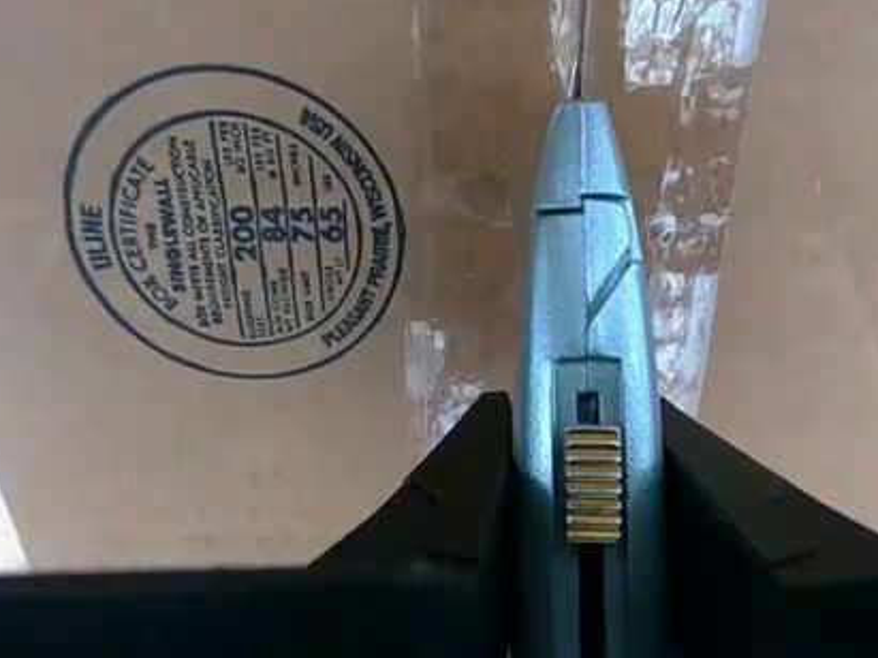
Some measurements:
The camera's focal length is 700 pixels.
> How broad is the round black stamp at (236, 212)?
around 54 millimetres
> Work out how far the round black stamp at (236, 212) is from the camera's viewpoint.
around 113 millimetres
